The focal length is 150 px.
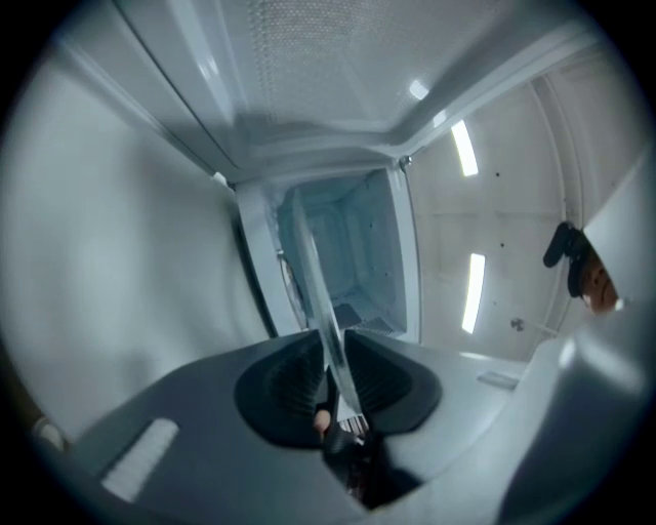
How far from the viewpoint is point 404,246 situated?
223 millimetres

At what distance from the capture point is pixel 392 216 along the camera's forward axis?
22.6cm

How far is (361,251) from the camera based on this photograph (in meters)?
0.40

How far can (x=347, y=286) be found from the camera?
19.41 inches

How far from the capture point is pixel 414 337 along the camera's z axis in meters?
0.25
